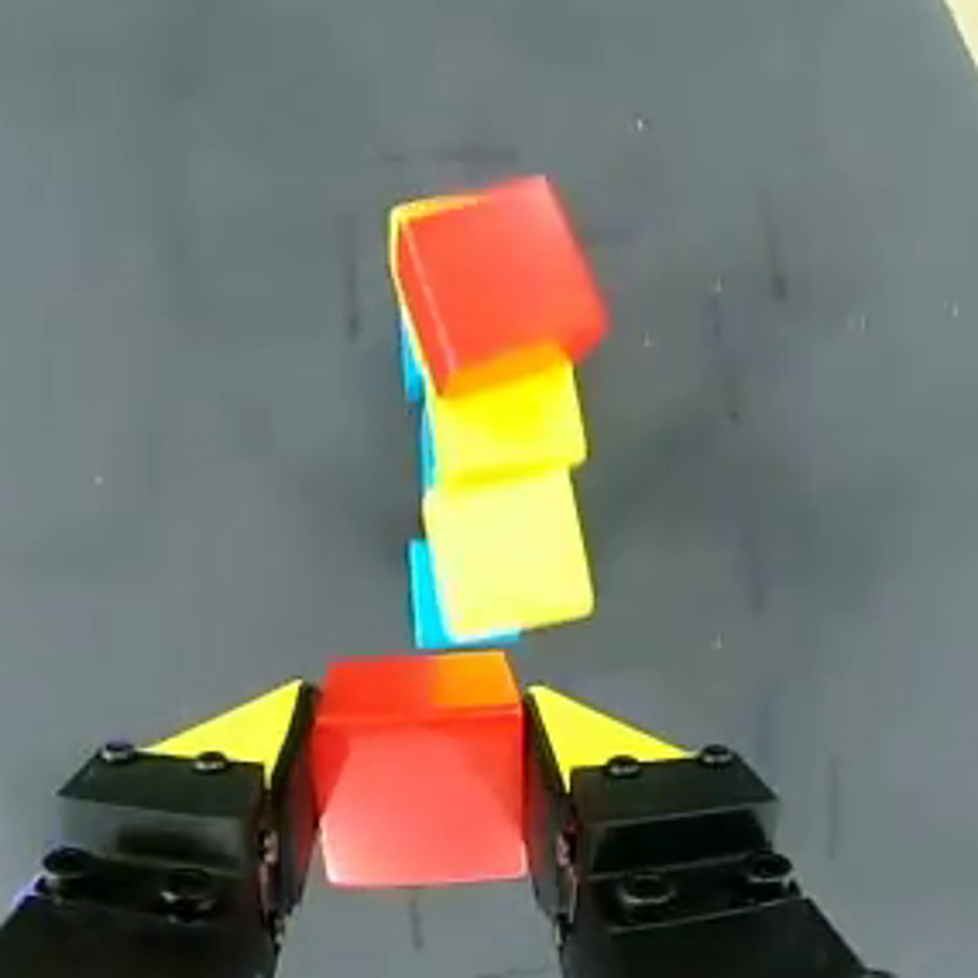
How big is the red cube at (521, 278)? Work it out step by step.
True span ~ 3.3 cm
Edge pixels: (410, 315), (586, 257)
Apparent span = sqrt((586 - 410)**2 + (315 - 257)**2) = 185 px
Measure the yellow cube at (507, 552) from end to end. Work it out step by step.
True span ~ 3.1 cm
Edge pixels: (496, 482), (520, 628)
Apparent span = sqrt((520 - 496)**2 + (628 - 482)**2) = 148 px
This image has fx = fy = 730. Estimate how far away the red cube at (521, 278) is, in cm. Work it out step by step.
Depth = focal length * true span / apparent span = 730 * 3.3 / 185 = 13.0 cm
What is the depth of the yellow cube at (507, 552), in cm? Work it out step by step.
Depth = focal length * true span / apparent span = 730 * 3.1 / 148 = 15.3 cm
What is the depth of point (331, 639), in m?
0.227
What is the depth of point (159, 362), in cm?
24.0
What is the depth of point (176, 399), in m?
0.238
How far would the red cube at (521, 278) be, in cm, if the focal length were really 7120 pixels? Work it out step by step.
Depth = focal length * true span / apparent span = 7120 * 3.3 / 185 = 127.0 cm
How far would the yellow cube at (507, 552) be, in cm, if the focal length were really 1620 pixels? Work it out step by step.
Depth = focal length * true span / apparent span = 1620 * 3.1 / 148 = 33.9 cm
